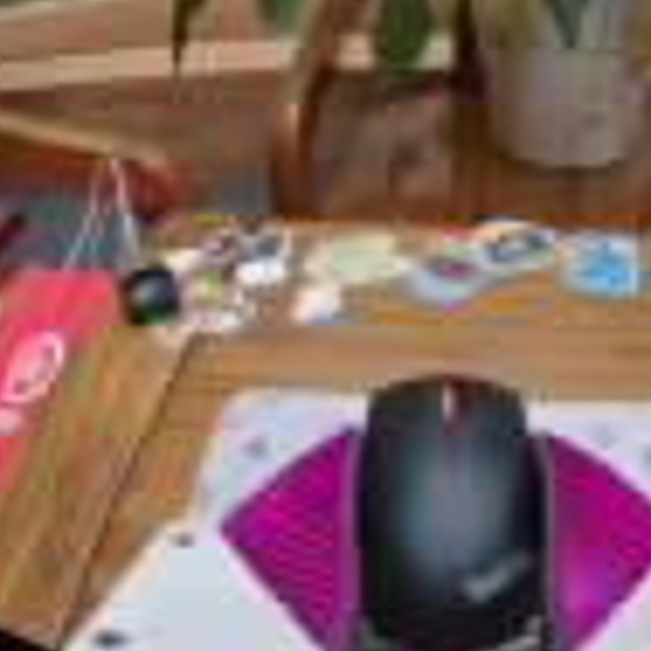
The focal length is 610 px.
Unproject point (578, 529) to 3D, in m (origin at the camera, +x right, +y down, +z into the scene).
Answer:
(0.046, 0.042, 0.106)

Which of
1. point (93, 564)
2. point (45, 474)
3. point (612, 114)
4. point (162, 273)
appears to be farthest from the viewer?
point (612, 114)

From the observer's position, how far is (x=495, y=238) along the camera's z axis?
417mm

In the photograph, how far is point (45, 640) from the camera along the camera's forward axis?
0.227 metres

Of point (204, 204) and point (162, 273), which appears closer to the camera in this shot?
point (162, 273)

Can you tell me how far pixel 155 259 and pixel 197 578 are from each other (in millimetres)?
368

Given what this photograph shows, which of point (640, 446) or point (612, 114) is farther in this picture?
point (612, 114)

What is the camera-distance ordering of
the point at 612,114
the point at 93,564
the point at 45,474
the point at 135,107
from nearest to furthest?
the point at 93,564 < the point at 45,474 < the point at 612,114 < the point at 135,107

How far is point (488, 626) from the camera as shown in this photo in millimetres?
124

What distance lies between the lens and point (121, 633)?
82 mm

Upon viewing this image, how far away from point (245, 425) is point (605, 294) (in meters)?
0.236

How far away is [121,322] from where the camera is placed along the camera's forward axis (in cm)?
38.9

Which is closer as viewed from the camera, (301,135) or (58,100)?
(301,135)

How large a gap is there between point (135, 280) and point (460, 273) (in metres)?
0.215

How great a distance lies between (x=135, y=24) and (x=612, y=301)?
206.1 cm

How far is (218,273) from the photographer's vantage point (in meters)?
0.419

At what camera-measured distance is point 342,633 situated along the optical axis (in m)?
0.086

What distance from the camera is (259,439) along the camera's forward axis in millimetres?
310

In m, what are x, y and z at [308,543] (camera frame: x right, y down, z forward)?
(-0.005, 0.042, 0.110)

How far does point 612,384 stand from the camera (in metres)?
0.306

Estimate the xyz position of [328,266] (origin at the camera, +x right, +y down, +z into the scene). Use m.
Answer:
(0.002, -0.040, 0.412)

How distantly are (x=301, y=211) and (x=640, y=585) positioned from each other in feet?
2.221

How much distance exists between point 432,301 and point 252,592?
0.298 metres
